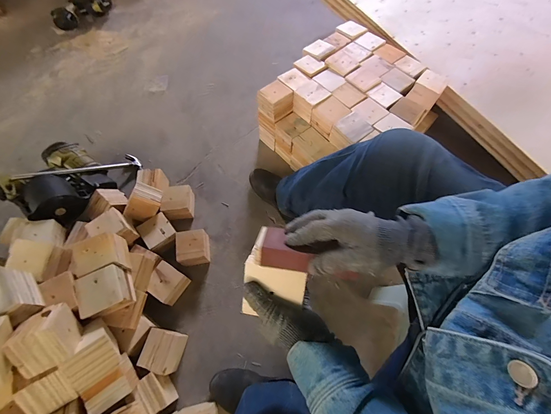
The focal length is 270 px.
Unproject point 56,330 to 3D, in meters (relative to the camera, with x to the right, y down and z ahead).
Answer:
(-0.455, 0.256, 0.557)

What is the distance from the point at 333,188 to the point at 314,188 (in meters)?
0.07

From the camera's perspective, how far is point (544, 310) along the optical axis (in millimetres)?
192

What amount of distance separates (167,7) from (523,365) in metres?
2.00

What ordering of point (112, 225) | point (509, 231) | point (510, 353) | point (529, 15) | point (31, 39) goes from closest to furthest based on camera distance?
point (510, 353) → point (509, 231) → point (112, 225) → point (529, 15) → point (31, 39)

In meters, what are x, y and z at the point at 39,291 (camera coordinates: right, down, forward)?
(-0.549, 0.195, 0.624)

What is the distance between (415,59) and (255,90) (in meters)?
0.68

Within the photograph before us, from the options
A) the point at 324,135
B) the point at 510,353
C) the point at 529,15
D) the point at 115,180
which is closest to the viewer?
the point at 510,353

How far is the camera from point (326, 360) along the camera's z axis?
33.3 cm

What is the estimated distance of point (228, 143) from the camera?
113.6 cm

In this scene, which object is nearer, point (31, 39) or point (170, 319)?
point (170, 319)

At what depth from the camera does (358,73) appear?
96.7 centimetres

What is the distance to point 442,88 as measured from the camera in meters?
0.96

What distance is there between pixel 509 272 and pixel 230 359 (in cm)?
75.6

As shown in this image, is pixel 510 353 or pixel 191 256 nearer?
pixel 510 353

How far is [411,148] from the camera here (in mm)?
514

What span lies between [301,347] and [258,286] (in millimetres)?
100

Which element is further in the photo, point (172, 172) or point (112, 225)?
point (172, 172)

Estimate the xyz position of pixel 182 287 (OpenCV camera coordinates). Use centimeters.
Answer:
(-29.7, 25.5, 85.1)

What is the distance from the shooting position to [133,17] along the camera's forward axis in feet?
4.98

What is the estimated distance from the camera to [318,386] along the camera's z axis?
0.32 meters

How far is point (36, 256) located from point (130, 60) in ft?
3.93

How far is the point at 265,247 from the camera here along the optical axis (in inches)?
14.86
